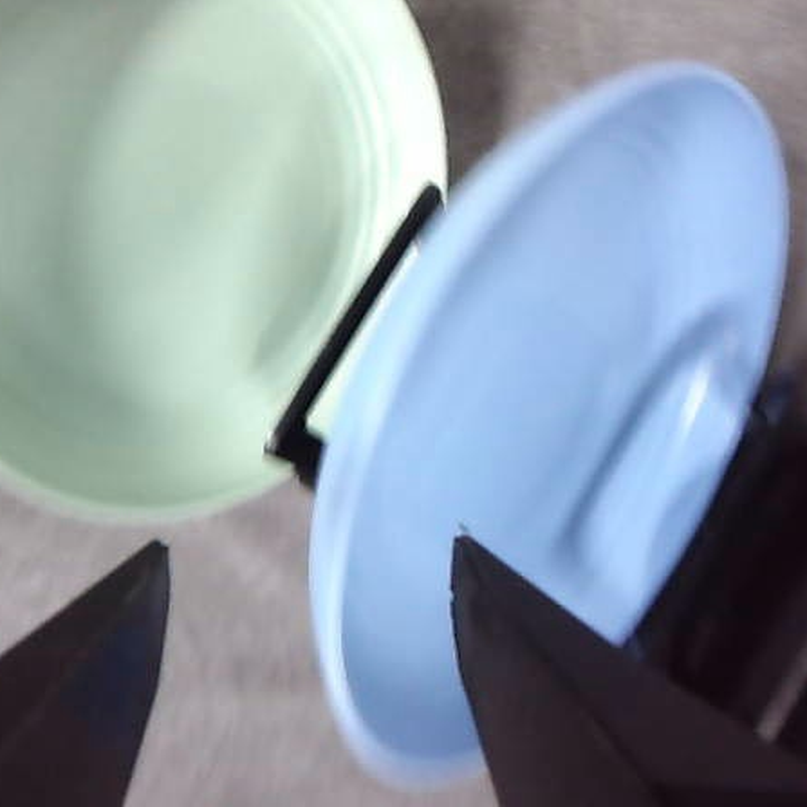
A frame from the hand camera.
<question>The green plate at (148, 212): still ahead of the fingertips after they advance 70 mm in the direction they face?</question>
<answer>Yes</answer>
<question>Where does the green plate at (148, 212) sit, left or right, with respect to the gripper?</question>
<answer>Left</answer>
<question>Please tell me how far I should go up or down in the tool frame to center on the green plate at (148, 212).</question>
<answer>24 mm up</answer>
